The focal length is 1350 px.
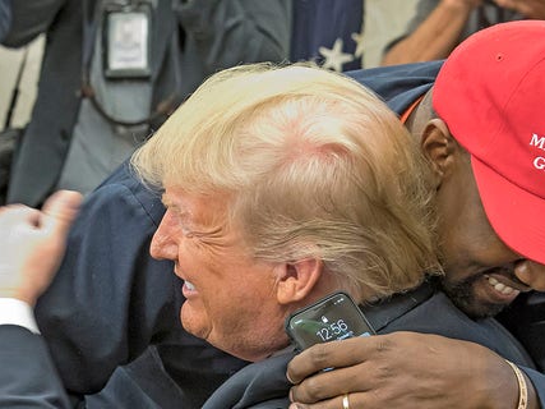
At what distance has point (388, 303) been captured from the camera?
184cm

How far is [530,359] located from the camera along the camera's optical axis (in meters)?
2.05

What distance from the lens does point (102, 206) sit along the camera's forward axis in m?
2.00

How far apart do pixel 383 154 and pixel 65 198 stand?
1.58 ft

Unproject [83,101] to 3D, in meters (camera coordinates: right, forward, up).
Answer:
(-0.53, 3.77, 0.29)

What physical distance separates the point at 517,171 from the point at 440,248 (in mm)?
163

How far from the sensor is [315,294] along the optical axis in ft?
5.95

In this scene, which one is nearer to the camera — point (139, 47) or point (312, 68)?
point (312, 68)

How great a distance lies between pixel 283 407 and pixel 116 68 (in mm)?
2083

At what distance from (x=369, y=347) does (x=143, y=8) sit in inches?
85.9

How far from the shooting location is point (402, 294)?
186 cm

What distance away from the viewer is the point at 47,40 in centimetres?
386

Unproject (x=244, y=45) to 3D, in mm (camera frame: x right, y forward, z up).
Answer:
(-75, 3595, 424)

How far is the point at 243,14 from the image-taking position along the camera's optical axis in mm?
3618

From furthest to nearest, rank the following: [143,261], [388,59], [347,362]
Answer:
1. [388,59]
2. [143,261]
3. [347,362]

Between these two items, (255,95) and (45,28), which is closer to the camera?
(255,95)

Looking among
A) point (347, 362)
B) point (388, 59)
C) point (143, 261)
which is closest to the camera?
point (347, 362)

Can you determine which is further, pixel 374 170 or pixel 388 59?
pixel 388 59

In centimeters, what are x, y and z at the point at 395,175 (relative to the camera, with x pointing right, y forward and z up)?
(16, 177, 4)

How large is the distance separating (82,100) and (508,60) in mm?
2129

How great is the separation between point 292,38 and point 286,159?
2.03 meters

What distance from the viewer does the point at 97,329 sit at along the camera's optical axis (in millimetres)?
1976

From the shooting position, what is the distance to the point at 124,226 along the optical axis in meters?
1.99
